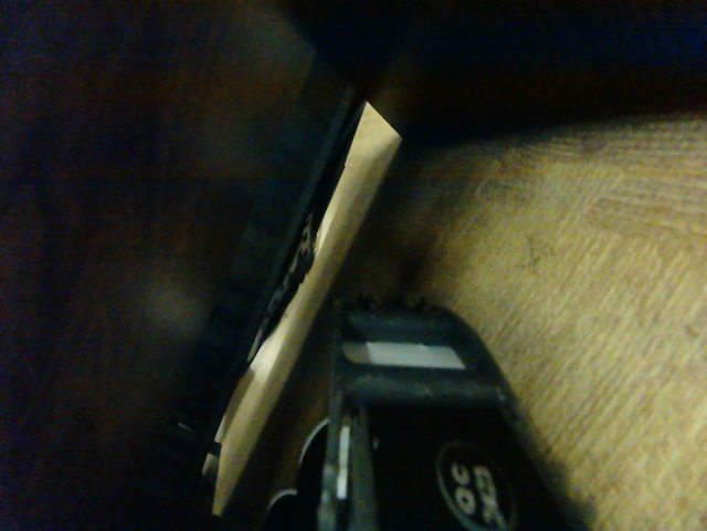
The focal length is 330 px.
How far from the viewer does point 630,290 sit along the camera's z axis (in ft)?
0.262

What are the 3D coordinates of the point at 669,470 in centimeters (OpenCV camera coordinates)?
(6.5, 4.6, 5.9)

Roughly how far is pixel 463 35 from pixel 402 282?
12.1 centimetres

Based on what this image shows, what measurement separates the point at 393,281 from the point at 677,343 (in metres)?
0.133

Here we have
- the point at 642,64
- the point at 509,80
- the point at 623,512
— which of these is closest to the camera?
the point at 623,512

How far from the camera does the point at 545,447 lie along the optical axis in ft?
0.272

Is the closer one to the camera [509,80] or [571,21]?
[571,21]

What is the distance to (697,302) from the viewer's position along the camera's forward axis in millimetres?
67

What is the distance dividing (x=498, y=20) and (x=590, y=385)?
0.114m

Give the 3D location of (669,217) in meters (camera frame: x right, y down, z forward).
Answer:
(0.083, -0.005, 0.078)

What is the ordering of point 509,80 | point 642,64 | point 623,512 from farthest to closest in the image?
point 509,80 → point 642,64 → point 623,512

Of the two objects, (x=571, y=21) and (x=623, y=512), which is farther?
(x=571, y=21)

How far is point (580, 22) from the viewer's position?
0.088 metres

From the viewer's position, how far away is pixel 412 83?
185 millimetres

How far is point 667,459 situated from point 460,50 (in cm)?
14.3

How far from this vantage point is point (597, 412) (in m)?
0.076

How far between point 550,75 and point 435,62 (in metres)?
0.055

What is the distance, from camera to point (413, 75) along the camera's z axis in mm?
177

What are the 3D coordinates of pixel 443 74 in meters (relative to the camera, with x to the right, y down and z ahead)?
(0.053, -0.080, 0.158)

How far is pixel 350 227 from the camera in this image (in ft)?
1.069

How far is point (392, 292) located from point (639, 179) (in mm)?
124

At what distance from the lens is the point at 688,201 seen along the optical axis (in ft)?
0.248

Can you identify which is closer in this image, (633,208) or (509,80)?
(633,208)
